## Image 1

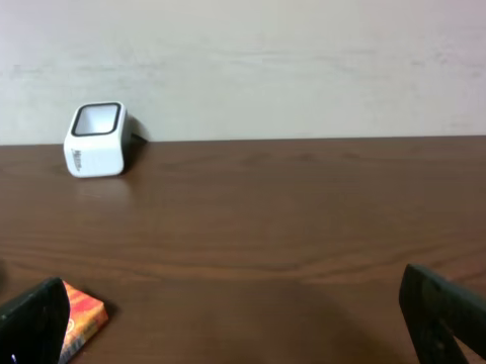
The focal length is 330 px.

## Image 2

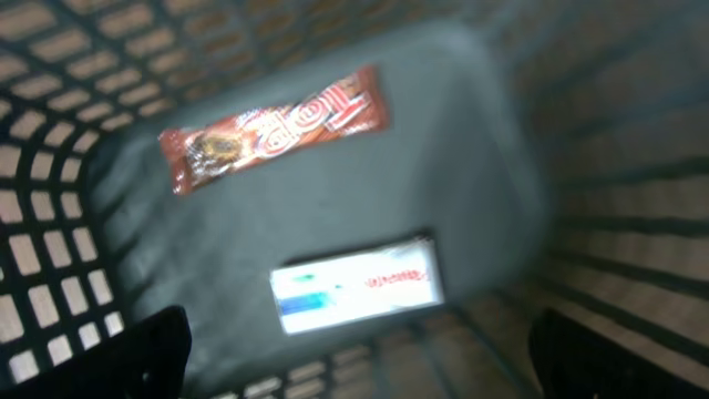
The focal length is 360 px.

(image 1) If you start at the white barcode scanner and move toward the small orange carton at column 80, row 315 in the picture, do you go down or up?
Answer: down
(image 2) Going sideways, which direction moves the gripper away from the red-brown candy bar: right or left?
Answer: right
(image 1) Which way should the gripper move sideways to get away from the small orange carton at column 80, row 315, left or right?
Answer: right
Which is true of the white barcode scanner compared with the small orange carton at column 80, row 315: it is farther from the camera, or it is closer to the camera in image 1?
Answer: farther
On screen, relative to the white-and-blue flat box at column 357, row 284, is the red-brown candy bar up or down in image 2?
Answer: up
